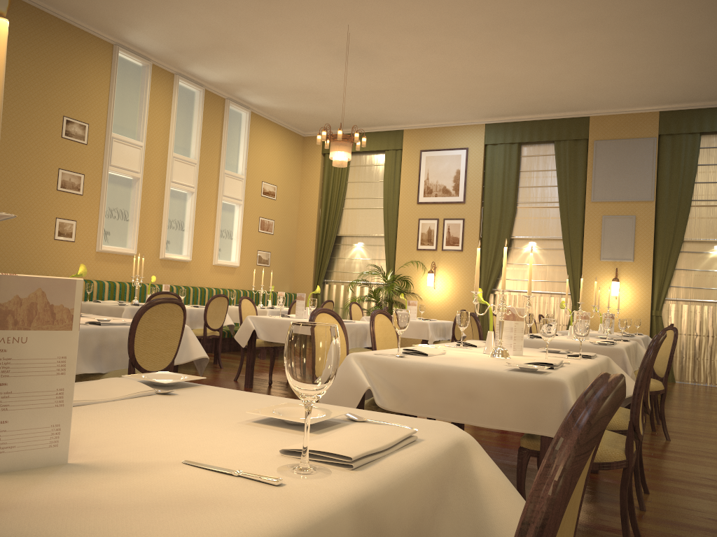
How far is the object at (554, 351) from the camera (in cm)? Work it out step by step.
Edges: (538, 350), (569, 351)
True size ≈ 19.9 cm
Size in the image = sqrt((569 - 538)^2 + (351 - 350)^2) = 31 px
Focal length ≈ 620 px
Distance from the camera = focal length * true size / size in the image = 620 * 19.9 / 31 = 398.0 cm
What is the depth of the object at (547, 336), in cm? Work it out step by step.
Edges: (547, 316), (547, 359)
True size ≈ 22.1 cm
Size in the image = 359 - 316 = 43 px
Distance from the camera = focal length * true size / size in the image = 620 * 22.1 / 43 = 318.7 cm
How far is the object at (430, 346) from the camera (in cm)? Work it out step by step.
Edges: (413, 345), (444, 347)
True size ≈ 17.9 cm
Size in the image = sqrt((444 - 413)^2 + (347 - 345)^2) = 31 px
Distance from the camera = focal length * true size / size in the image = 620 * 17.9 / 31 = 358.0 cm
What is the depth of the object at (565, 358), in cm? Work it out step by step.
Edges: (549, 358), (578, 357)
True size ≈ 17.0 cm
Size in the image = sqrt((578 - 549)^2 + (358 - 357)^2) = 29 px
Distance from the camera = focal length * true size / size in the image = 620 * 17.0 / 29 = 363.4 cm
